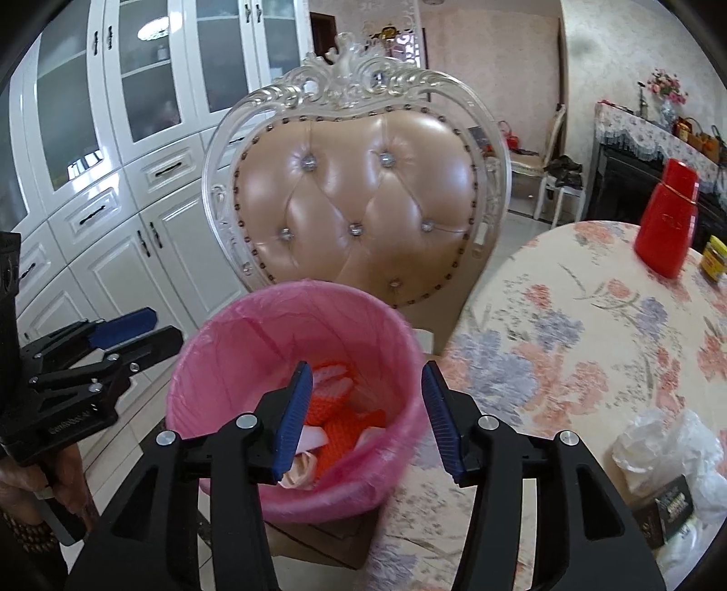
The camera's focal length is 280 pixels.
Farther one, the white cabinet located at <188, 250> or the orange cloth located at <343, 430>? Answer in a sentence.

The white cabinet is deeper.

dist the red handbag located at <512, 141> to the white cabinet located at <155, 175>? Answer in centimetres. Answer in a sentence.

They're about 368 cm apart.

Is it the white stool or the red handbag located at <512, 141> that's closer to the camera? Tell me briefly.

The white stool, I think.

